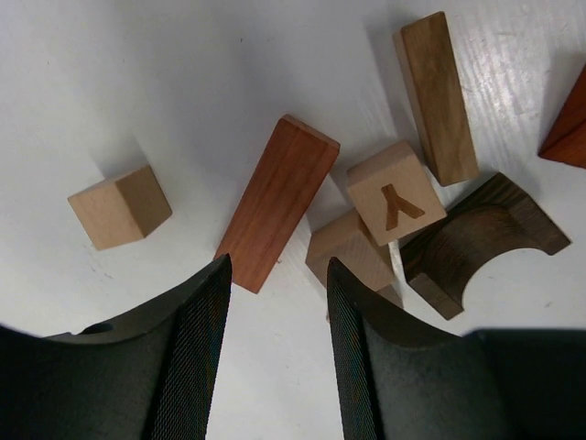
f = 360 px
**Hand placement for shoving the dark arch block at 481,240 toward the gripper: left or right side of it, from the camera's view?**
right

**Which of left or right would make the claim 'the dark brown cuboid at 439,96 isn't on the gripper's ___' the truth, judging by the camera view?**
left

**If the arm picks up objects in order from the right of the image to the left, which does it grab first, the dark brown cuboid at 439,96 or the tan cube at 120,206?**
the dark brown cuboid

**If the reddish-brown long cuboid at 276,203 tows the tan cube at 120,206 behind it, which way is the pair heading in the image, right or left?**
right

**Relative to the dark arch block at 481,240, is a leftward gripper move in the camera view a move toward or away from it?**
away from

